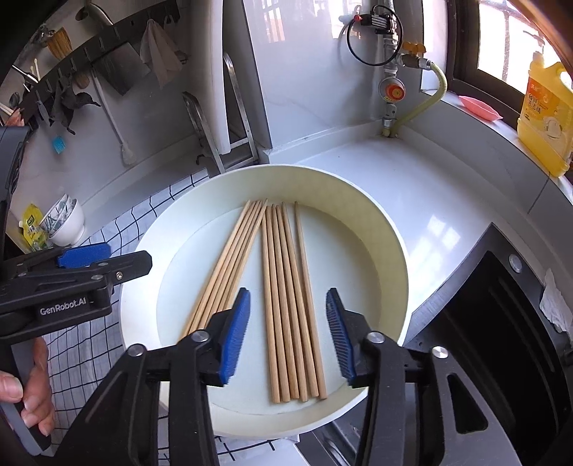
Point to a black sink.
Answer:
(501,340)

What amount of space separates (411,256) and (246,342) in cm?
22.6

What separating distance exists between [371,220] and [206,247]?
204 mm

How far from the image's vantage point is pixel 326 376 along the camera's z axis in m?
0.171

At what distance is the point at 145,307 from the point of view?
211mm

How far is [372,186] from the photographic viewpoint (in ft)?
1.126

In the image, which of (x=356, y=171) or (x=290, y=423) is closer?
(x=290, y=423)

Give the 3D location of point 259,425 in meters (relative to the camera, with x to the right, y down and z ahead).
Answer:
(-0.022, 0.138, 0.126)

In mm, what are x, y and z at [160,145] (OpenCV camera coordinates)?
(-333, -261, 469)

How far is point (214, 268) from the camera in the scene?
9.71 inches

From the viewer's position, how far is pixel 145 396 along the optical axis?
5.0 centimetres

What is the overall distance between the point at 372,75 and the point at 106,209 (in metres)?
0.720

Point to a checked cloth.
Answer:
(75, 358)

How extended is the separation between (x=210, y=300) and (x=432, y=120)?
0.506 m

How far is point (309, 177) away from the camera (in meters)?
0.261

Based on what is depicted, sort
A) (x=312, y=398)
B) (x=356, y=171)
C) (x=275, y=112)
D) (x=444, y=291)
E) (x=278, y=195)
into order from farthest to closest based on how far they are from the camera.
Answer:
(x=356, y=171)
(x=275, y=112)
(x=278, y=195)
(x=444, y=291)
(x=312, y=398)

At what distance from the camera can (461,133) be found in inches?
11.19

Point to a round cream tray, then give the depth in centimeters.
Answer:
(379, 229), 21.1 centimeters

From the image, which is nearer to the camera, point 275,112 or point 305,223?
point 305,223

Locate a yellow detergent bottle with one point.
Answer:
[548, 118]

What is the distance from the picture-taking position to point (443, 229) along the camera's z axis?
0.899 feet
